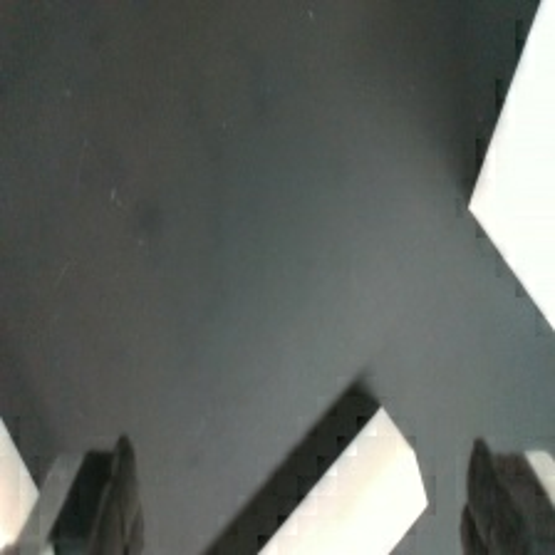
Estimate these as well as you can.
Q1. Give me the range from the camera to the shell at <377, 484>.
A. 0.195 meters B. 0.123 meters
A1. A. 0.195 meters

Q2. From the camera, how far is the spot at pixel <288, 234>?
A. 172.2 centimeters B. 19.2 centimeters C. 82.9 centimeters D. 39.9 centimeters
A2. B. 19.2 centimeters

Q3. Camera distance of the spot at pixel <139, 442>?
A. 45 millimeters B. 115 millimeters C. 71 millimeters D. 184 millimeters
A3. D. 184 millimeters

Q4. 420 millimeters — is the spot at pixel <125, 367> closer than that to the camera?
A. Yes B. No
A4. A. Yes

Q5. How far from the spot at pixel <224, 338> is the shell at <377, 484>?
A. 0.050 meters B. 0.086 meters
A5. B. 0.086 meters

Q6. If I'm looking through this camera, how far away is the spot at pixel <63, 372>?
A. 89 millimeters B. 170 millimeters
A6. B. 170 millimeters

